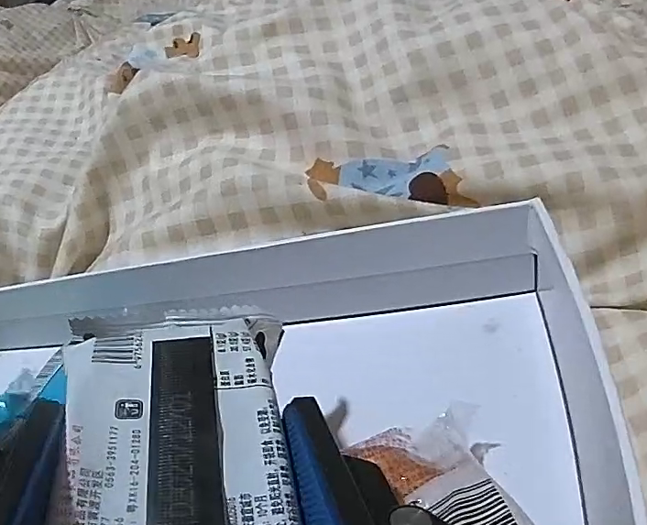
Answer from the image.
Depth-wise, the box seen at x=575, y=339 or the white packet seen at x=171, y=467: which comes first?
the white packet
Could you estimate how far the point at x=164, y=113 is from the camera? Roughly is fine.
27 cm
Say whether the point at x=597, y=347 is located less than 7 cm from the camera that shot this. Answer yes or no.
no
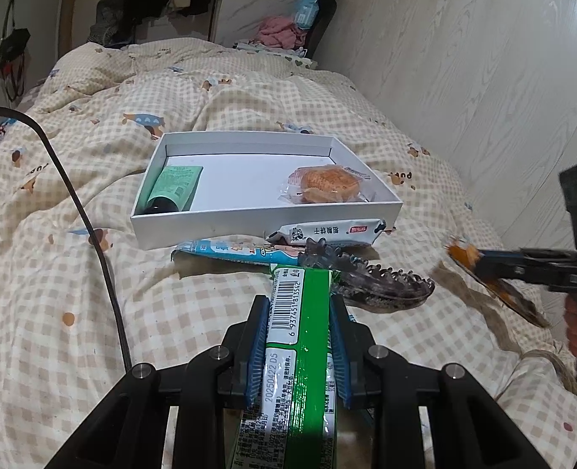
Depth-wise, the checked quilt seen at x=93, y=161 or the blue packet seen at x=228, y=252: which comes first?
the blue packet
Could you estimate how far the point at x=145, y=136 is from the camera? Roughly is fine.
31 cm
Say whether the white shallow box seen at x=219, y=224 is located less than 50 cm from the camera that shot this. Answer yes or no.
yes
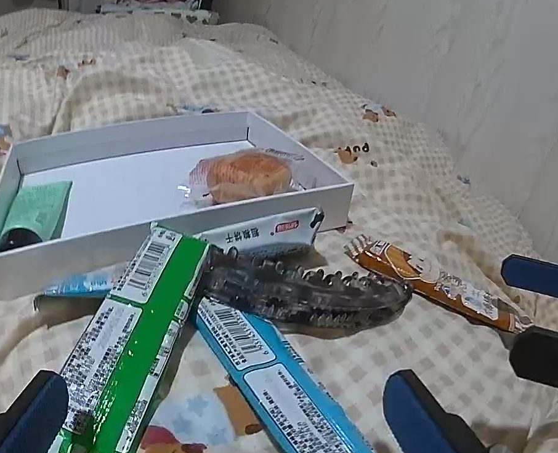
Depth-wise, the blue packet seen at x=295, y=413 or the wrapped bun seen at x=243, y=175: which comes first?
the blue packet
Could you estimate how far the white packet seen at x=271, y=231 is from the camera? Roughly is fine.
21 cm
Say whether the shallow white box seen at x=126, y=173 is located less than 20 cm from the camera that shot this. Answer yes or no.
no
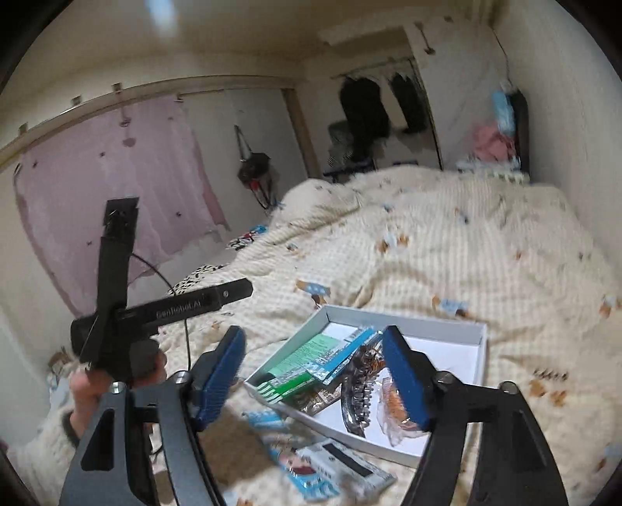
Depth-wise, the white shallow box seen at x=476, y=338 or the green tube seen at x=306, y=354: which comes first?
the white shallow box
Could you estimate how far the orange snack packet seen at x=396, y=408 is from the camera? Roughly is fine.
19 cm
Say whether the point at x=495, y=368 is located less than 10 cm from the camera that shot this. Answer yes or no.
no
